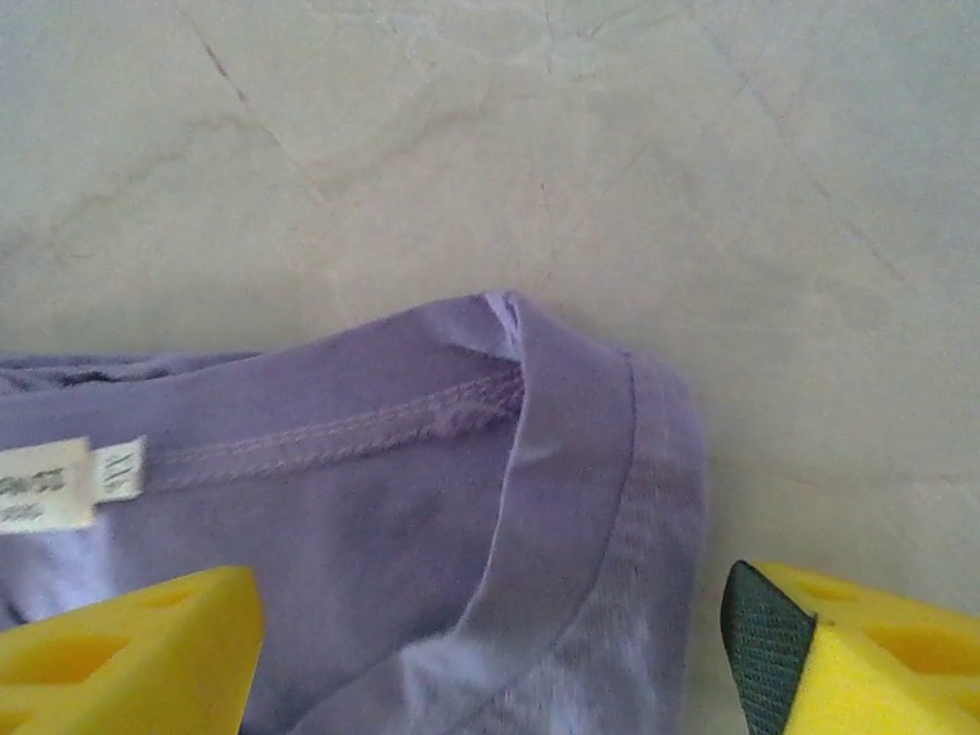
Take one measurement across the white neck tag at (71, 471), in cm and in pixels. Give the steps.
Real span: about 1.7 cm
Edges: (69, 439), (75, 529)
Apparent span = sqrt((75 - 69)^2 + (529 - 439)^2) = 90 px
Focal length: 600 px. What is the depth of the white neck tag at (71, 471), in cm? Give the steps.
Depth = focal length * real span / apparent span = 600 * 1.7 / 90 = 11.3 cm
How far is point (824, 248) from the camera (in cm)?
9.7
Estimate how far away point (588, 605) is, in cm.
9.5
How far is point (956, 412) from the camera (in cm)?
9.2
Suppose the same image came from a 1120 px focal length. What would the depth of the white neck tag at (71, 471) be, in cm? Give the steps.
Depth = focal length * real span / apparent span = 1120 * 1.7 / 90 = 21.2 cm
